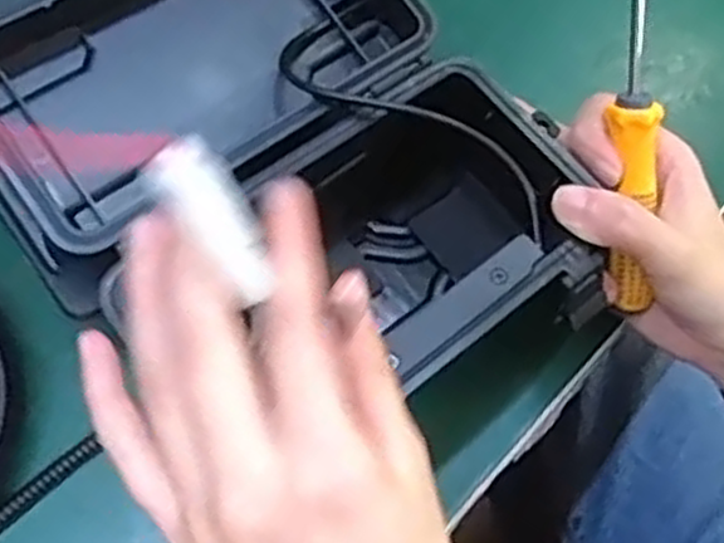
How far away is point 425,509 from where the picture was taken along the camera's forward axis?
29.0 centimetres

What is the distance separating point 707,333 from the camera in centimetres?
38.7

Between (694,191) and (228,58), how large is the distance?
0.206m

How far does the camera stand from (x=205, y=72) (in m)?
0.403

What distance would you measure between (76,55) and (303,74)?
0.093 metres

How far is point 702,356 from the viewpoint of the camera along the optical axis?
407 mm

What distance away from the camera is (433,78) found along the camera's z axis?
38.7 centimetres

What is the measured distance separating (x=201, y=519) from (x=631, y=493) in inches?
14.42

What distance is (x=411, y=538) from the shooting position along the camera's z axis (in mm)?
283

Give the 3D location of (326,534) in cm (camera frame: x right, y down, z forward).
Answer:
(-0.8, 6.8, 26.2)

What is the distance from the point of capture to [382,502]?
0.275 metres

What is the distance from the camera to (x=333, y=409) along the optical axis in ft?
0.873

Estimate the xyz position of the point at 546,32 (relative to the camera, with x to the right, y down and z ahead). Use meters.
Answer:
(0.099, -0.128, 0.492)

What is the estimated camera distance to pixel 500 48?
1.607 ft

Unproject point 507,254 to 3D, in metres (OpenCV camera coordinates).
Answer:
(0.056, -0.007, 0.360)
